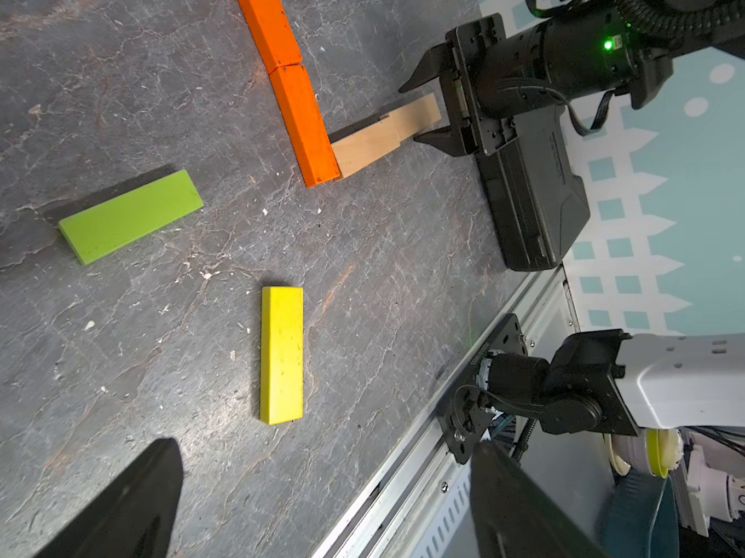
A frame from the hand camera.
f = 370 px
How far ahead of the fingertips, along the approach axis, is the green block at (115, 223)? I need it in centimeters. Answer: 12.7 centimeters or so.
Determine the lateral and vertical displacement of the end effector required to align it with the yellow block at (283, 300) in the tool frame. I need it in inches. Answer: Shift 1.1 inches left and 2.4 inches down.
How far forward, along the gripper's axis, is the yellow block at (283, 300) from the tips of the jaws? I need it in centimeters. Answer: Around 16.0 centimeters to go.
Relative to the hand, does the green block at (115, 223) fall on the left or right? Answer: Should be left.
